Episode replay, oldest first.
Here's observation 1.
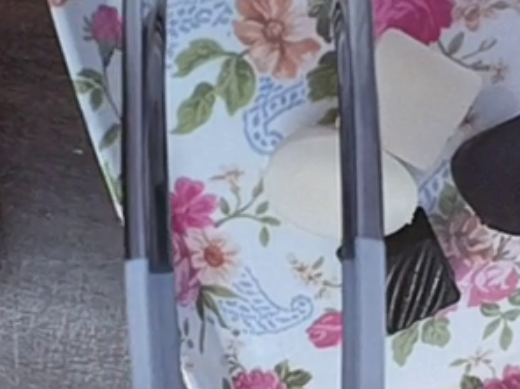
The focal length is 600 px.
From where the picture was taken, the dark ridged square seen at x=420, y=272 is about 0.152 m away.
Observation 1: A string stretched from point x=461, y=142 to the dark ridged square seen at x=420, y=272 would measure 0.037 m.
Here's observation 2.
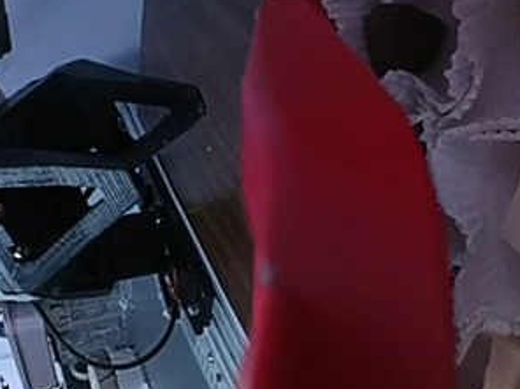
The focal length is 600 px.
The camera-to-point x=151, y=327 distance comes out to 0.754 m.
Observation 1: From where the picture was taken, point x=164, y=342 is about 0.080 m away.
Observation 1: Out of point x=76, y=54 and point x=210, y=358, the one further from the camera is point x=210, y=358.
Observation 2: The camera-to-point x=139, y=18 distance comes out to 0.614 m.
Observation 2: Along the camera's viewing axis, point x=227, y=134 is 0.417 m out.
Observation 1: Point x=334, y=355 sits 0.177 m from the camera.
